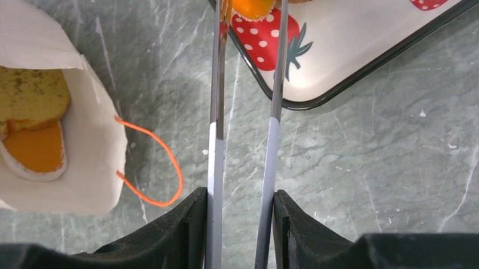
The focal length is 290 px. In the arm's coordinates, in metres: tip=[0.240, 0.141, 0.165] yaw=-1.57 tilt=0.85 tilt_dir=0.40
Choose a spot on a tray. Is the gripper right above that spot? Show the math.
Tray: pixel (349, 35)
Going straight down, the gripper lands at: (311, 162)
Gap right in the image ≈ 0.033 m
Gap up in the image ≈ 0.119 m
Image right, in the arm's axes = (cos(yaw), sin(yaw)) = (cos(-1.57), sin(-1.57)) = (0.001, -1.000)
Image up, in the arm's axes = (-sin(yaw), cos(yaw)) = (1.000, 0.001)
Move = gap right × image right + gap up × image up = 0.033 × (0.001, -1.000) + 0.119 × (1.000, 0.001) = (0.119, -0.033) m
New position = tip + move = (0.240, 0.141) + (0.119, -0.033) = (0.359, 0.108) m
Distance to move = √(0.119² + (-0.033)²) = 0.123 m
Lined up (within 0.02 m)? 0.123 ≥ 0.02, so no
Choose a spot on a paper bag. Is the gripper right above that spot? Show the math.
Paper bag: pixel (75, 195)
Going straight down, the gripper lands at: (311, 162)
Gap right in the image ≈ -0.285 m
Gap up in the image ≈ -0.049 m
Image right, in the arm's axes = (cos(yaw), sin(yaw)) = (cos(-1.57), sin(-1.57)) = (0.001, -1.000)
Image up, in the arm's axes = (-sin(yaw), cos(yaw)) = (1.000, 0.001)
Move = gap right × image right + gap up × image up = -0.285 × (0.001, -1.000) + (-0.049) × (1.000, 0.001) = (-0.049, 0.285) m
New position = tip + move = (0.240, 0.141) + (-0.049, 0.285) = (0.191, 0.426) m
Distance to move = √((-0.049)² + 0.285²) = 0.289 m
Lined up (within 0.02 m)? 0.289 ≥ 0.02, so no
